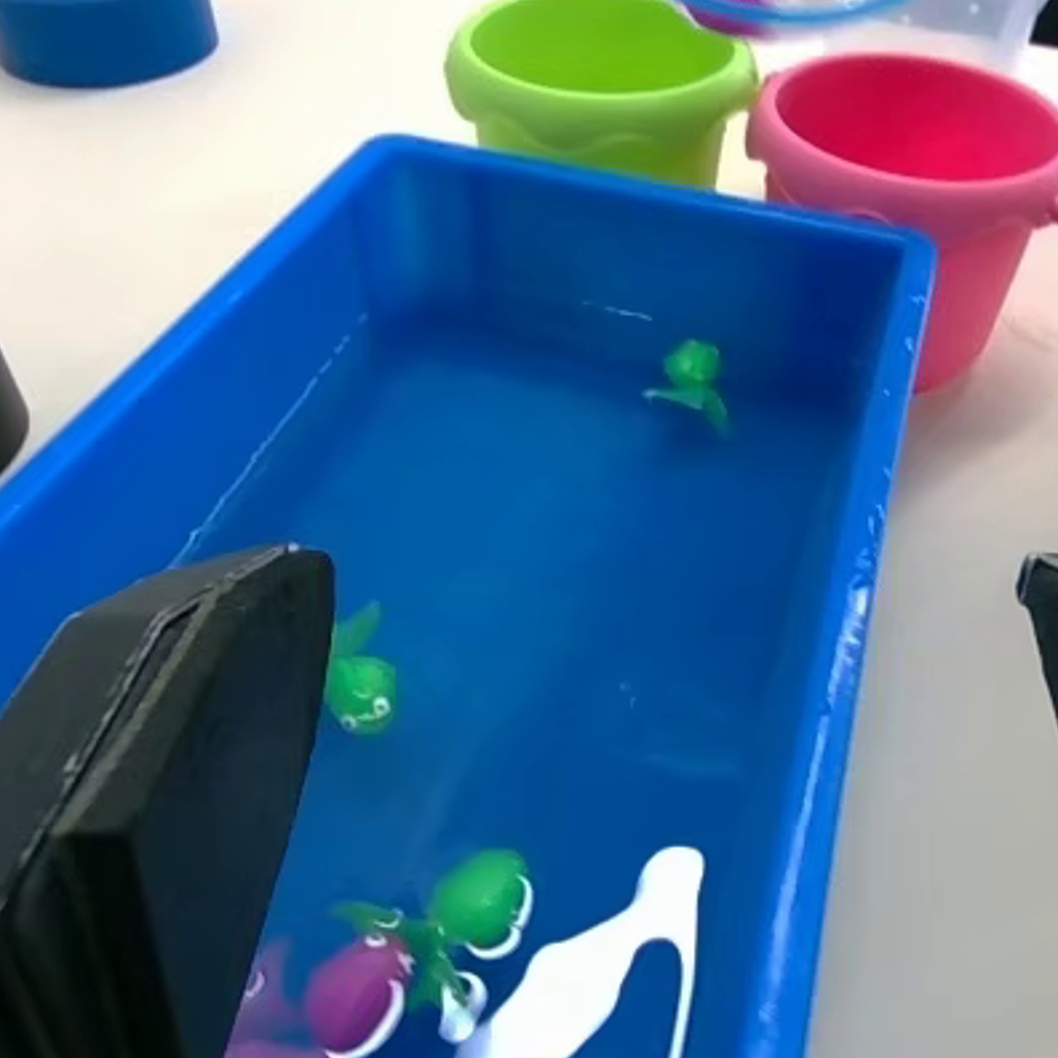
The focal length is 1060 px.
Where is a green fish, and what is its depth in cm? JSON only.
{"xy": [359, 679], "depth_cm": 25.3}
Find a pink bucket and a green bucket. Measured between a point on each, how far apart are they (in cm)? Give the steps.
Pink bucket: at (947, 150), depth ≈ 41.2 cm
Green bucket: at (618, 60), depth ≈ 44.5 cm
Gap in the image plane ≈ 14.0 cm
Depth gap = 44.5 − 41.2 = 3.3 cm
Total distance = √(gap in the image plane² + depth gap²) = √(14.0² + 3.3²) = 14.4 cm
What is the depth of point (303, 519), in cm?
32.1
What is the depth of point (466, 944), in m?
0.214
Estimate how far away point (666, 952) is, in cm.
22.5
